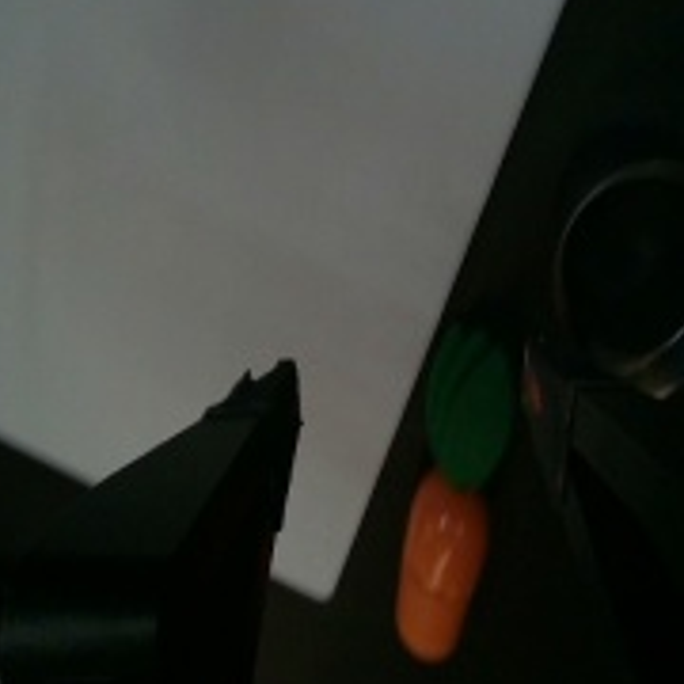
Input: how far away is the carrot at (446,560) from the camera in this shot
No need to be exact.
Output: It's roughly 276 millimetres from the lens.
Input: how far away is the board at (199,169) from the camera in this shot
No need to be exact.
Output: It's roughly 270 millimetres from the lens.
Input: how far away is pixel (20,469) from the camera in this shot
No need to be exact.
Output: It's roughly 386 millimetres from the lens.
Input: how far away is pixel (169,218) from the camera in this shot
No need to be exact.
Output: It's roughly 284 millimetres from the lens.
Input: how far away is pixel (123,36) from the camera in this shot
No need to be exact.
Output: It's roughly 254 millimetres from the lens.
